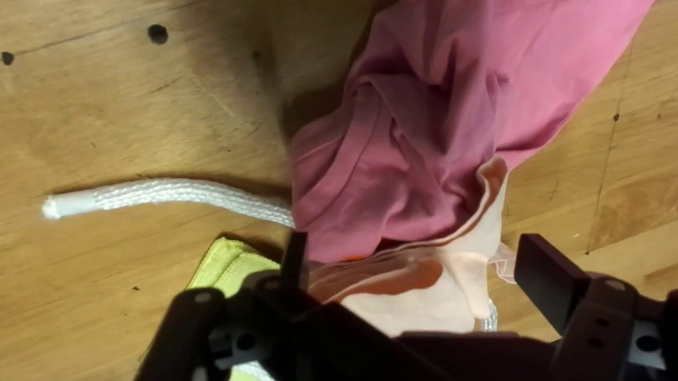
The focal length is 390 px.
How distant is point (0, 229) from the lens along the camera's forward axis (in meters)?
0.233

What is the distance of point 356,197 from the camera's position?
0.198 metres

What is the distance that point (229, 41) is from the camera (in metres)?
0.205

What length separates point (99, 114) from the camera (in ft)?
0.690

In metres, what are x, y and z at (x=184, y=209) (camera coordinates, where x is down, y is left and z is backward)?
(0.011, 0.101, -0.252)

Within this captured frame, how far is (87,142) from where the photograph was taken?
0.217 meters

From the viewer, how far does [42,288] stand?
10.30 inches

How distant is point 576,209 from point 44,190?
1.294 feet

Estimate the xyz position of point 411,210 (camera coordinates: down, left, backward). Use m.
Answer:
(0.009, -0.036, -0.194)

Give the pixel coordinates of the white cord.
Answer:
(169,191)

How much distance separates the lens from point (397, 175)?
197 mm

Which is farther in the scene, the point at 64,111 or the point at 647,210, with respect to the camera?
the point at 647,210

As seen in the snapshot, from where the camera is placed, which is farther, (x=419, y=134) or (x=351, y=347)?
(x=419, y=134)

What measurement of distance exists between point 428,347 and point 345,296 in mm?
102

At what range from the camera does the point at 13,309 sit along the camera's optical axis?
26.6 cm

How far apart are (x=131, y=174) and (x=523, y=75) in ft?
0.797

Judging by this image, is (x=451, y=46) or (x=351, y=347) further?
(x=451, y=46)

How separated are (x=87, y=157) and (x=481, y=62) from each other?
0.219 meters
